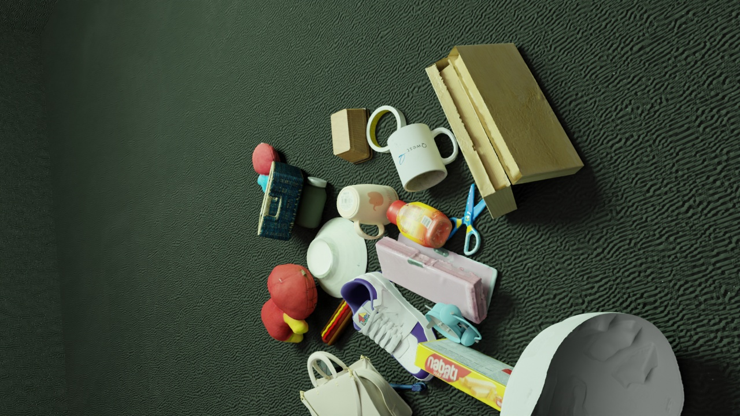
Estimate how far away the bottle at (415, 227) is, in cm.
98.1
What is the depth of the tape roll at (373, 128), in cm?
107.6
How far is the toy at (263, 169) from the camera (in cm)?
132.5
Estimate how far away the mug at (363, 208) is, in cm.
104.2
